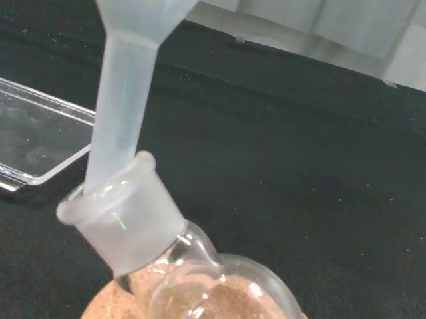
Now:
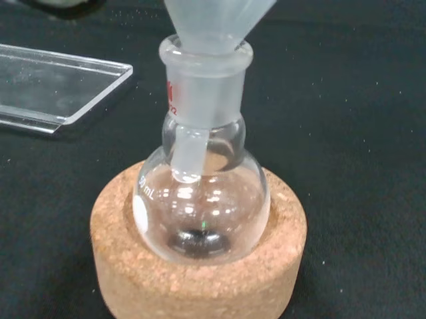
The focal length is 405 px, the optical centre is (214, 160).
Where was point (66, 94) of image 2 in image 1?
[38, 145]
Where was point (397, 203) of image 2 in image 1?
out of view
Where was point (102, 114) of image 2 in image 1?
[76, 175]
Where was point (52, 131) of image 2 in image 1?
[14, 189]
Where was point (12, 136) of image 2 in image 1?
out of view
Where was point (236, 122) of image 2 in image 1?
moved
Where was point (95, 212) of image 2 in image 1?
out of view
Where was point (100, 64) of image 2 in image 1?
[82, 113]
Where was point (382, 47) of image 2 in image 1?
[367, 143]
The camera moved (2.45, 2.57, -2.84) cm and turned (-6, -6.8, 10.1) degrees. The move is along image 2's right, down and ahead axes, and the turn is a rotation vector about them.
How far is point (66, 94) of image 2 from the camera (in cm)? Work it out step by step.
Same point in image 1: (38, 145)
Lens distortion: small
Corrected for the turn = (38, 145) rotated by (6, 6.8, -10.1) degrees = (88, 130)
Disparity in y = 130 - 94 = 36 px
Pixels from centre = 130 - 160 = -30 px
Depth = (focal length * move down - pixels from centre * move ahead) / disparity = (405 * 2.57 - (-30) * (-2.84)) / 36 = (1040.85 - 85.2) / 36 = 955.65 / 36 = 26.5 cm
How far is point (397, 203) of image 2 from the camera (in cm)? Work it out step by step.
Same point in image 1: out of view, so can't triangulate
Depth by eye ~ 20.9 cm
